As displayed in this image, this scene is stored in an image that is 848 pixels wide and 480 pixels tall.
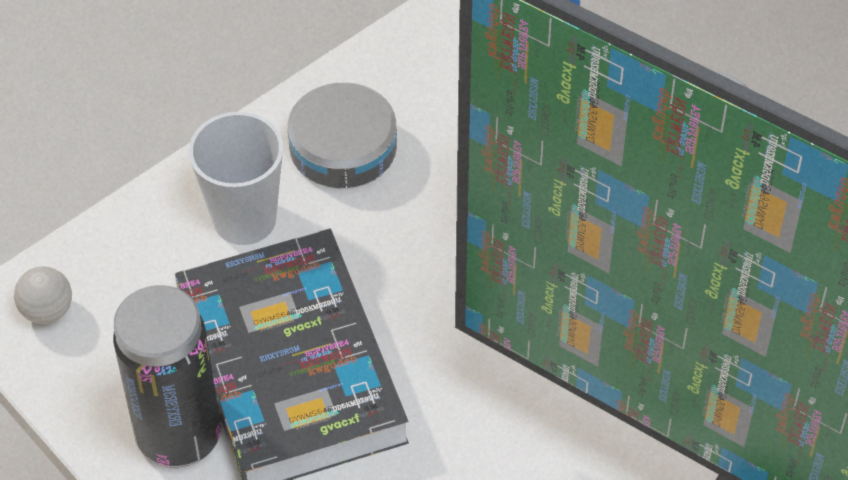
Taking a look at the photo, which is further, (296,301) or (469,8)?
(296,301)

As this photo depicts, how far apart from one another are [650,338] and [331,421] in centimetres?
27.6

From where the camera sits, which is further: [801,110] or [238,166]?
[801,110]

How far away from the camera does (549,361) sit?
1452mm

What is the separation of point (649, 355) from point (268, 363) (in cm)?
31.3

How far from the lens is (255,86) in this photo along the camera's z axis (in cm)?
273.7

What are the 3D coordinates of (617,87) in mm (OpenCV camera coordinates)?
(107, -84, 1188)

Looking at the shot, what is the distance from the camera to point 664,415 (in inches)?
55.66

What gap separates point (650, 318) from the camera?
1.339 meters

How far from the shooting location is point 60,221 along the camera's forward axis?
8.585ft

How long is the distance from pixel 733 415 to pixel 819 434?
0.209ft

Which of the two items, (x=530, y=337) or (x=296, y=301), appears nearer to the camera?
(x=530, y=337)

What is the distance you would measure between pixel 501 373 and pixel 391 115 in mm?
232

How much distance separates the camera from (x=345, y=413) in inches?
60.14

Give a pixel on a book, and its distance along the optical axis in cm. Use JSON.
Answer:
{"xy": [294, 360], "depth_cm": 155.3}

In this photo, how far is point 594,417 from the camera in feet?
5.124

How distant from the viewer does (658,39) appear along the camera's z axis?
9.116 feet

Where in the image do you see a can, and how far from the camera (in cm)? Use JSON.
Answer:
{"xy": [342, 135], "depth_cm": 166.7}

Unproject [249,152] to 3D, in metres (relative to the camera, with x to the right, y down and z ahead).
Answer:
(-0.133, -0.066, 1.639)
